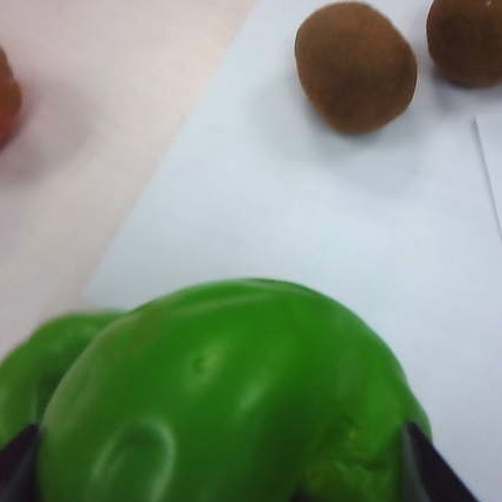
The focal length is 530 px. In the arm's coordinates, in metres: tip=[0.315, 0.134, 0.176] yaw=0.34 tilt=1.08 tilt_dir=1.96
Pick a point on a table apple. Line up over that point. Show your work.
Table apple: pixel (19, 385)
Where the gripper would land: (221, 432)
Offset right in the image ≈ -0.083 m
Offset up in the image ≈ 0.026 m
Image right, in the arm's axes = (cos(yaw), sin(yaw)) = (cos(0.34), sin(0.34)) = (0.943, 0.333)
Image up, in the arm's axes = (-sin(yaw), cos(yaw)) = (-0.333, 0.943)
Move = offset right × image right + offset up × image up = -0.083 × (0.943, 0.333) + 0.026 × (-0.333, 0.943) = (-0.087, -0.003) m
Goal = tip + move = (0.315, 0.134) + (-0.087, -0.003) = (0.228, 0.131) m
Distance to move = √((-0.087)² + (-0.003)²) = 0.087 m
Lined up before the move (within 0.02 m)? 0.087 ≥ 0.02, so no
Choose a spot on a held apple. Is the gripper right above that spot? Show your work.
Held apple: pixel (229, 401)
Where the gripper would land: (221, 432)
Offset right in the image ≈ 0.005 m
Offset up in the image ≈ 0.001 m
Image right, in the arm's axes = (cos(yaw), sin(yaw)) = (cos(0.34), sin(0.34)) = (0.943, 0.333)
Image up, in the arm's axes = (-sin(yaw), cos(yaw)) = (-0.333, 0.943)
Move = offset right × image right + offset up × image up = 0.005 × (0.943, 0.333) + 0.001 × (-0.333, 0.943) = (0.004, 0.003) m
Goal = tip + move = (0.315, 0.134) + (0.004, 0.003) = (0.319, 0.137) m
Distance to move = √(0.004² + 0.003²) = 0.005 m
Lined up (within 0.02 m)? 0.005 < 0.02, so yes
